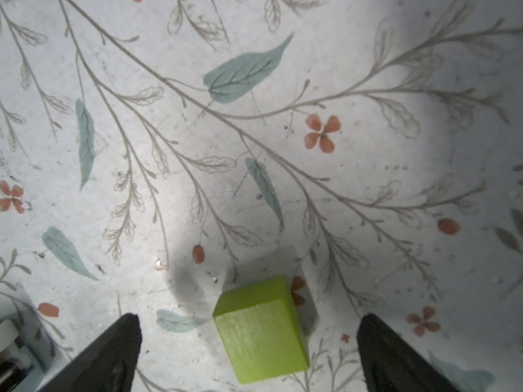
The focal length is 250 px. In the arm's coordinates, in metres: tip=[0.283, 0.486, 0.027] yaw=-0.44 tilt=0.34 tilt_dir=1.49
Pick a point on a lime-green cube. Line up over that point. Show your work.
Lime-green cube: pixel (260, 330)
Going straight down, the gripper lands at: (247, 328)
Error right in the image ≈ 0.005 m
Error up in the image ≈ -0.001 m
Image right, in the arm's axes = (cos(yaw), sin(yaw)) = (cos(-0.44), sin(-0.44)) = (0.905, -0.426)
Image up, in the arm's axes = (-sin(yaw), cos(yaw)) = (0.426, 0.905)
Move = error right · image right + error up · image up = 0.005 · (0.905, -0.426) + (-0.001) · (0.426, 0.905) = (0.004, -0.003) m
New position = tip + move = (0.283, 0.486) + (0.004, -0.003) = (0.287, 0.483) m
Length of the move = √(0.004² + (-0.003)²) = 0.005 m
Lined up before moving (within 0.02 m)? 0.005 < 0.02, so yes
